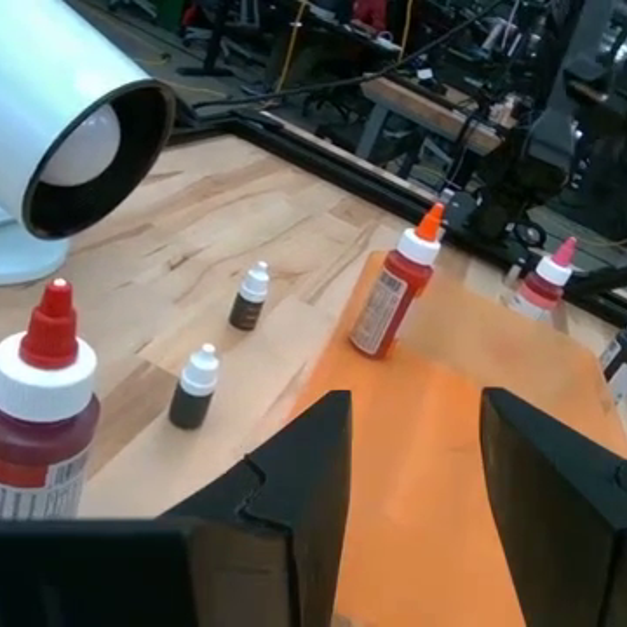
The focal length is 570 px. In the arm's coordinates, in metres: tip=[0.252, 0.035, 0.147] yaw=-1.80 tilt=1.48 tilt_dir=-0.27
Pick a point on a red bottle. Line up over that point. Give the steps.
Red bottle: at (35, 420)
Going straight down, the gripper lands: below the image
Error right in the image ≈ -0.086 m
Error up in the image ≈ 0.044 m
Image right, in the arm's axes = (cos(yaw), sin(yaw)) = (cos(-1.80), sin(-1.80)) = (-0.227, -0.974)
Image up, in the arm's axes = (-sin(yaw), cos(yaw)) = (0.974, -0.227)
Move = error right · image right + error up · image up = -0.086 · (-0.227, -0.974) + 0.044 · (0.974, -0.227) = (0.062, 0.074) m
Goal = tip + move = (0.252, 0.035) + (0.062, 0.074) = (0.314, 0.109) m
Length of the move = √(0.062² + 0.074²) = 0.097 m
Already lined up (within 0.02 m)? 0.097 ≥ 0.02, so no
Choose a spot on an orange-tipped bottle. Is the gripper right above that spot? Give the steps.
Orange-tipped bottle: at (406, 270)
Going straight down, the gripper lands: below the image
Error right in the image ≈ 0.042 m
Error up in the image ≈ 0.275 m
Image right, in the arm's axes = (cos(yaw), sin(yaw)) = (cos(-1.80), sin(-1.80)) = (-0.227, -0.974)
Image up, in the arm's axes = (-sin(yaw), cos(yaw)) = (0.974, -0.227)
Move = error right · image right + error up · image up = 0.042 · (-0.227, -0.974) + 0.275 · (0.974, -0.227) = (0.258, -0.103) m
Goal = tip + move = (0.252, 0.035) + (0.258, -0.103) = (0.510, -0.068) m
Length of the move = √(0.258² + (-0.103)²) = 0.278 m
Lined up (within 0.02 m)? 0.278 ≥ 0.02, so no
